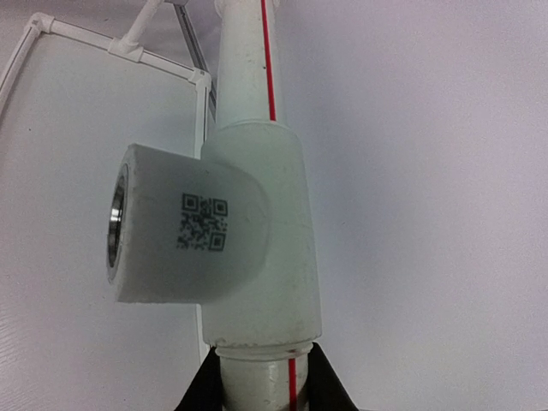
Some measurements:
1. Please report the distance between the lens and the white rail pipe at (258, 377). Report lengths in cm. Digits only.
6.9
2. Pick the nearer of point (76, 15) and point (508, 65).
point (508, 65)
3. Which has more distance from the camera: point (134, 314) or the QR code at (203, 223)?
point (134, 314)
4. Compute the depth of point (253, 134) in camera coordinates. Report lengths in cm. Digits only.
8.5
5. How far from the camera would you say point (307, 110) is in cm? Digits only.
51.3
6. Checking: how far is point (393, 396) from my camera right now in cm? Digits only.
33.6
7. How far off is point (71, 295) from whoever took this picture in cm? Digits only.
33.5
